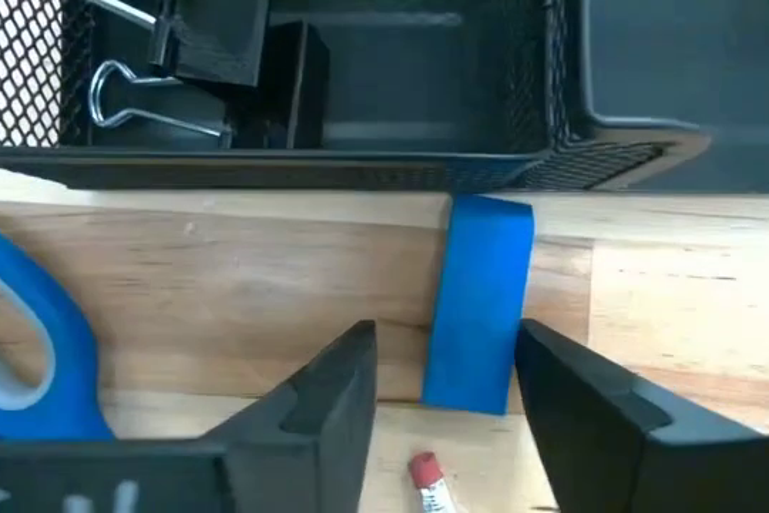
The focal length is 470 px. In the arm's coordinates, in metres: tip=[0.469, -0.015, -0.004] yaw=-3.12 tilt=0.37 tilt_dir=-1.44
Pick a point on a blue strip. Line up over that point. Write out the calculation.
Blue strip: pixel (479, 302)
Spot straight below the gripper: (451, 336)
Error right in the image: about 0.006 m
Error up in the image: about 0.008 m
Image right, in the arm's axes = (cos(yaw), sin(yaw)) = (cos(-3.12), sin(-3.12)) = (-1.000, -0.022)
Image up, in the arm's axes = (-sin(yaw), cos(yaw)) = (0.022, -1.000)
Move = error right * image right + error up * image up = 0.006 * (-1.000, -0.022) + 0.008 * (0.022, -1.000) = (-0.006, -0.008) m
New position = tip + move = (0.469, -0.015) + (-0.006, -0.008) = (0.463, -0.023) m
Distance to move = sqrt((-0.006)^2 + (-0.008)^2) = 0.010 m
Lined up before the move (within 0.02 m)? 0.010 < 0.02, so yes
